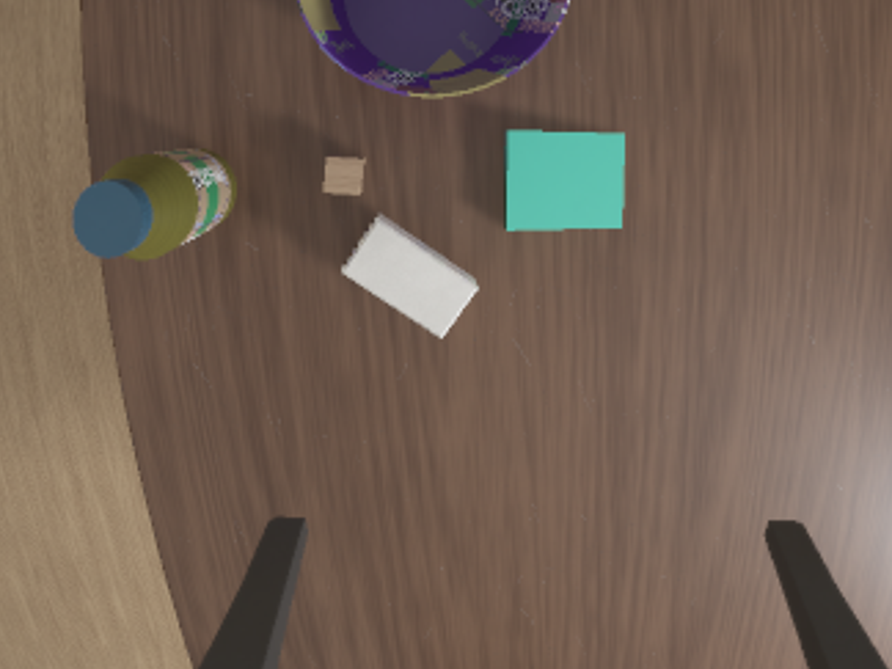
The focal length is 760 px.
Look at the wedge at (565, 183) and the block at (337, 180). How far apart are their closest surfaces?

7.5cm

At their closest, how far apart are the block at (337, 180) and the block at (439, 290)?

1.5cm

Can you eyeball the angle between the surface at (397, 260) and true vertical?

90 degrees

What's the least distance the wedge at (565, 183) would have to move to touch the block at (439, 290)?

3.2cm

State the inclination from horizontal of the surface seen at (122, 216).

1 degree

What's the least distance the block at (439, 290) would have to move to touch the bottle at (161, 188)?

7.0cm

